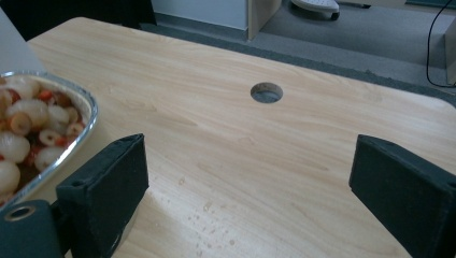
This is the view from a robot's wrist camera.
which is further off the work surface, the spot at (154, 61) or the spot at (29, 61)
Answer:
the spot at (29, 61)
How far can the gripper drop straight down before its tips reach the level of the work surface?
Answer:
15.2 cm
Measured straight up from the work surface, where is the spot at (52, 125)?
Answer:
12.2 cm
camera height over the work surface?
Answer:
24.2 cm
